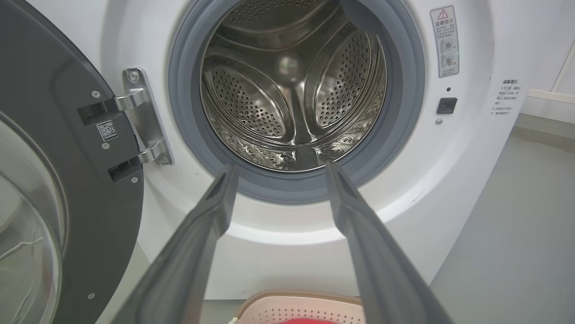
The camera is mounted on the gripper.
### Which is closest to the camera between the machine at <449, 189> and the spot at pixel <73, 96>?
The spot at pixel <73, 96> is closest.

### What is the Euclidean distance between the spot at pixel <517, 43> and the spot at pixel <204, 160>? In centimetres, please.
Around 43.5 centimetres, point to point.

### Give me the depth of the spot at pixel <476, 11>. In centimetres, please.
Depth: 23.4 centimetres.

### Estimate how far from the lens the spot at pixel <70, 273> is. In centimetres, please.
Maybe 24.1 centimetres.

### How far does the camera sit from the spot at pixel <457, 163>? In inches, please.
12.7 inches or so.

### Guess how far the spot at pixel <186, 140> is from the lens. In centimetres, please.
32.8 centimetres, roughly.

